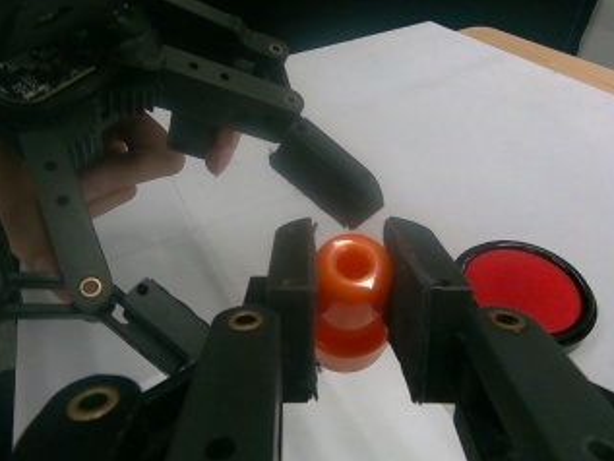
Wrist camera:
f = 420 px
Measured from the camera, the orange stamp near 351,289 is 9.1 centimetres away.
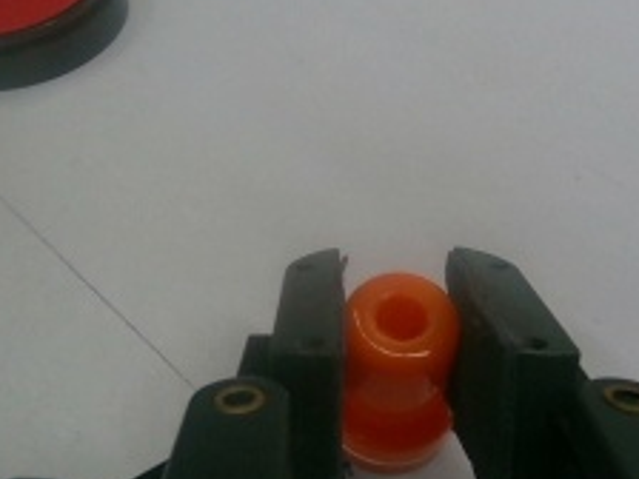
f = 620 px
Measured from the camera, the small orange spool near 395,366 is 8.8 centimetres away.
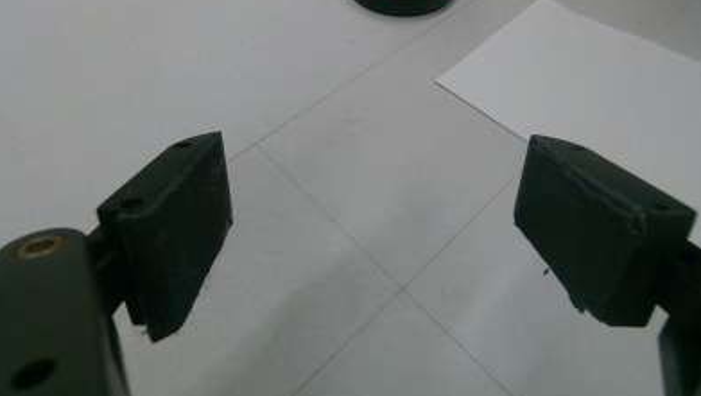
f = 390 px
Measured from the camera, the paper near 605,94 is 19.6 centimetres away.
